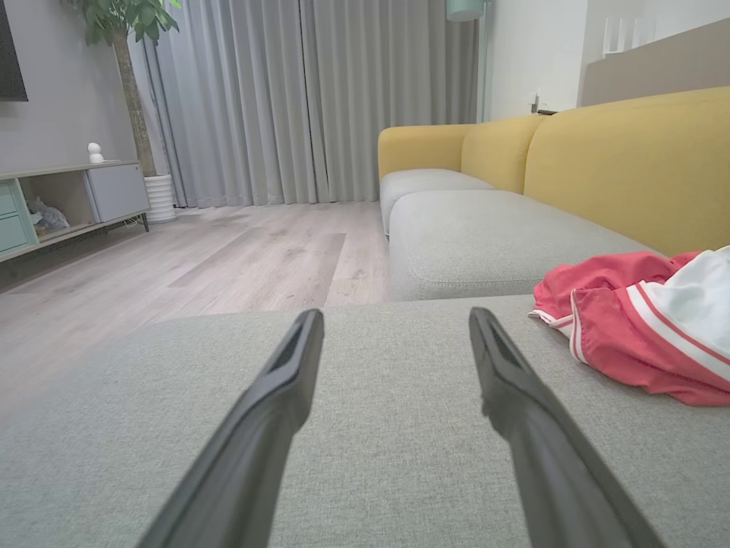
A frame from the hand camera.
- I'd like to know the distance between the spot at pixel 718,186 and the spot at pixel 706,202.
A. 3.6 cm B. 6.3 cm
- A.
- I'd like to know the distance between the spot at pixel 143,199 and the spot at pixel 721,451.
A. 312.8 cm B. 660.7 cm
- A.
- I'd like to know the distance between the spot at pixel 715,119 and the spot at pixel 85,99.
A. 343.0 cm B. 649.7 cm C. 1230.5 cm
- A.
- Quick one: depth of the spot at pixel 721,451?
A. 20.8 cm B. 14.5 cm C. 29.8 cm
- A.
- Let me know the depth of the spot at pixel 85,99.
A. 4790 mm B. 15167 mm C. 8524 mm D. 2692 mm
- D.
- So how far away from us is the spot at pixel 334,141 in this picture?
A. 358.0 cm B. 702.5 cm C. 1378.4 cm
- A.
